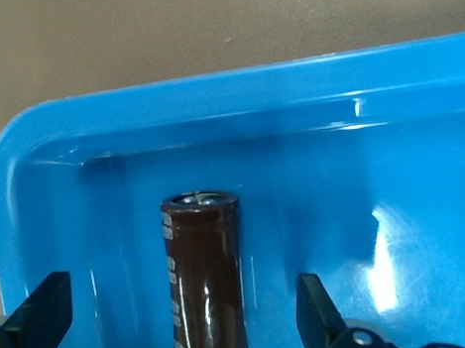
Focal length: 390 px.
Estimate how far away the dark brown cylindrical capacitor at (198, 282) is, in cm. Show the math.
True size ≈ 2.6 cm
Endpoints: (170, 284), (240, 280)
Apparent size = √((240 − 170)² + (284 − 280)²) = 70 px
Depth = focal length × true size ÷ apparent size = 390 × 2.6 ÷ 70 = 14.5 cm
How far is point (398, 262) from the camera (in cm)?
14.8
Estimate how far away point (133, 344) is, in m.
0.17
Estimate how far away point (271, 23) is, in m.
0.15
